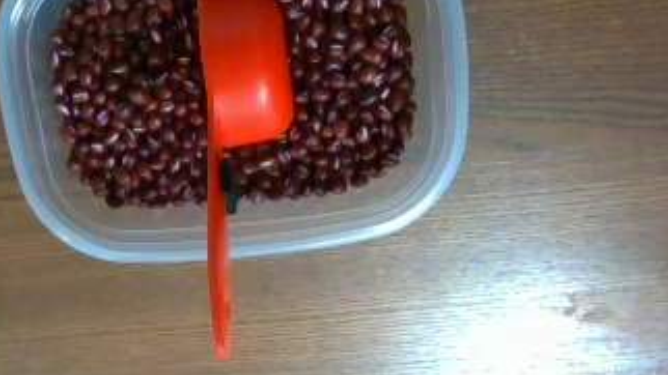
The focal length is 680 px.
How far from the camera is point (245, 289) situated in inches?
12.92

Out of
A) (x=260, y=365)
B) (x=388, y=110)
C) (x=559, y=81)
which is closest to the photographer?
(x=388, y=110)

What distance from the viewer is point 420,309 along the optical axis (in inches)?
13.43

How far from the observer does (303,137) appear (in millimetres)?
256

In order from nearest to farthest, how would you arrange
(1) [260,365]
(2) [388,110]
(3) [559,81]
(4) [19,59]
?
(4) [19,59] < (2) [388,110] < (3) [559,81] < (1) [260,365]

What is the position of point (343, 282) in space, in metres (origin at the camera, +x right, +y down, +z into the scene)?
(0.003, 0.046, 0.333)

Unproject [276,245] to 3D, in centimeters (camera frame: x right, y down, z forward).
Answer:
(-2.2, 2.2, 25.4)

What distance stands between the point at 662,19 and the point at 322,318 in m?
0.20

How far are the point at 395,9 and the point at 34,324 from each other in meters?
0.23

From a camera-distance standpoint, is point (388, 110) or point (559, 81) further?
point (559, 81)

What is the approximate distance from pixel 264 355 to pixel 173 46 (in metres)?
0.17

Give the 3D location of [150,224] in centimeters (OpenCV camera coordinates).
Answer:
(-7.3, 1.5, 25.9)

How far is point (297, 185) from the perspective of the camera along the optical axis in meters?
0.26

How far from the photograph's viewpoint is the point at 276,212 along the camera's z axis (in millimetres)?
263

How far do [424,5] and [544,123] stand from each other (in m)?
0.11

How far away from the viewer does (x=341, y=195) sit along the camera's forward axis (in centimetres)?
26.4

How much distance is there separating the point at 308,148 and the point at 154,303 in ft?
0.41

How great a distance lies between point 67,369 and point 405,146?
0.21m

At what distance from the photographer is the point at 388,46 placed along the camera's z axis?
252 millimetres

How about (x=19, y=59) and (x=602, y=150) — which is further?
(x=602, y=150)

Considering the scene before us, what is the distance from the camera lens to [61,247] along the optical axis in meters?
0.31

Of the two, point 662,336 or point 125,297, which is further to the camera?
point 662,336

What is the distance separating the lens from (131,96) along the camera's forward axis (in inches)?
9.51
